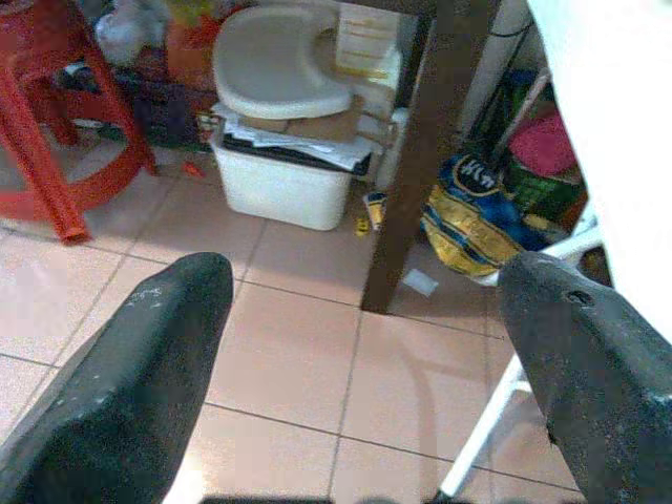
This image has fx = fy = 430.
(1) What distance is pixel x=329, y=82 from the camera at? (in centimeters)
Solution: 94.7cm
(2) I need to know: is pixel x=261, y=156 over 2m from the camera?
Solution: nope
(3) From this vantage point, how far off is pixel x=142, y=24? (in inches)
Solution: 41.7in
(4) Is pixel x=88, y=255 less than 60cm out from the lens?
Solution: nope
